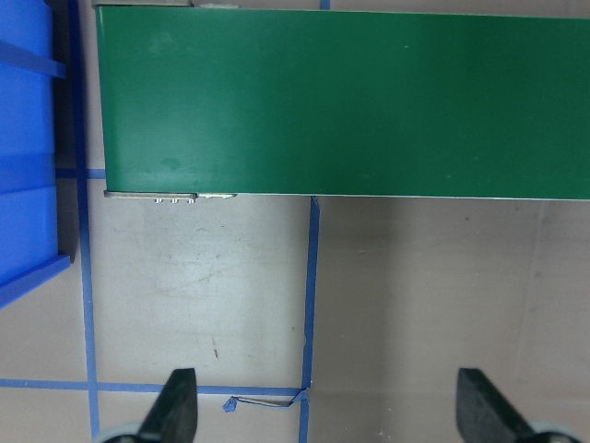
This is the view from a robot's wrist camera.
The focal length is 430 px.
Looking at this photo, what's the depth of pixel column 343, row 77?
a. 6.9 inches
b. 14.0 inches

b.

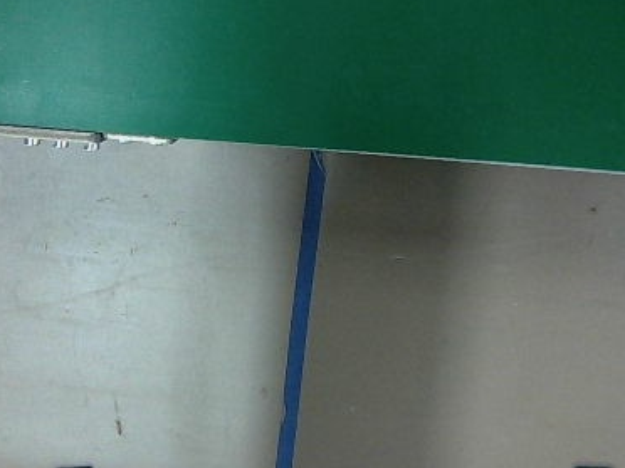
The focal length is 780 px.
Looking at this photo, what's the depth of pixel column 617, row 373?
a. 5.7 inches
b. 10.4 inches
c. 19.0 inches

c.

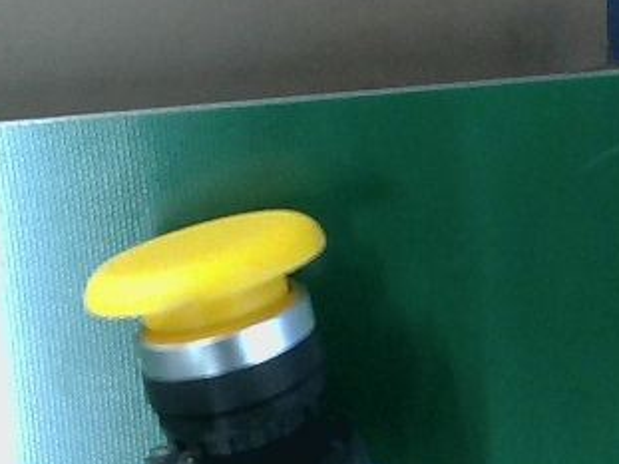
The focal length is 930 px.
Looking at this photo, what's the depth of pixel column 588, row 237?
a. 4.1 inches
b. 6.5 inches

b.

